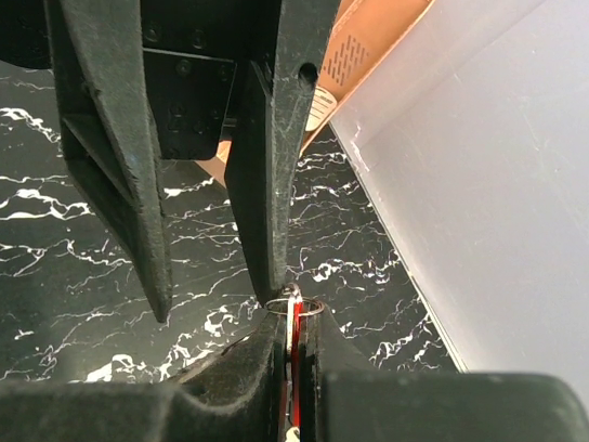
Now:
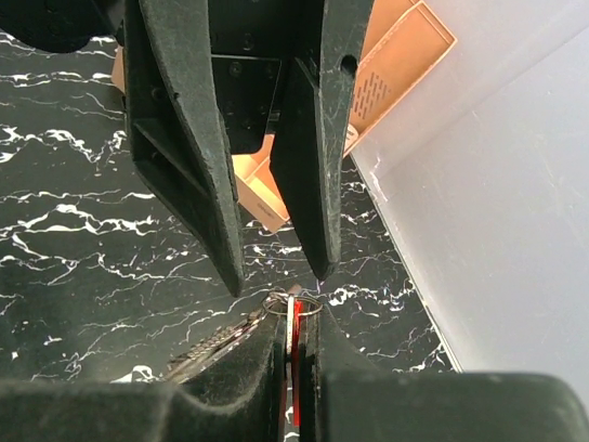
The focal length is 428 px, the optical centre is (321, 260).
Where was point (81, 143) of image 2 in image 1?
[39, 122]
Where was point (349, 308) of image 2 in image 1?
[334, 283]
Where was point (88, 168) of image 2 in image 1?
[49, 149]
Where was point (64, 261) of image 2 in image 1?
[30, 250]
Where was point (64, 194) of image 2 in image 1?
[24, 178]
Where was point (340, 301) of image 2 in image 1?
[325, 277]
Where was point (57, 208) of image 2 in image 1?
[18, 194]
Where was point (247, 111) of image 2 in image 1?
moved
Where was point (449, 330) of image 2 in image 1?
[436, 301]
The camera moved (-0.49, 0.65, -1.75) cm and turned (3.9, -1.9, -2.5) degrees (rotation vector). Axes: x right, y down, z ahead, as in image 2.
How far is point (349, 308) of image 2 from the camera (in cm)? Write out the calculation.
In image 1: (334, 283)
Lens distortion: small
With the camera's turn undone = (334, 283) rotated by (-3.9, 1.9, 2.5) degrees = (347, 313)
Parallax in y = 313 - 308 = 5 px, too small to triangulate
Depth by eye ≈ 68.6 cm
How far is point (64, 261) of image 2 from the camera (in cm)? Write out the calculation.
In image 1: (30, 250)
Lens distortion: small
With the camera's turn undone = (30, 250) rotated by (-3.9, 1.9, 2.5) degrees = (50, 267)
Parallax in x = 50 - 64 = -14 px
Pixels from centre = 50 - 321 = -271 px
Depth = (focal length × move right - pixels from centre × move ahead) / parallax = (428 × (-0.49) - (-271) × (-1.75)) / (-14) = (-209.72 - 474.25) / (-14) = -683.97 / (-14) = 48.9 cm
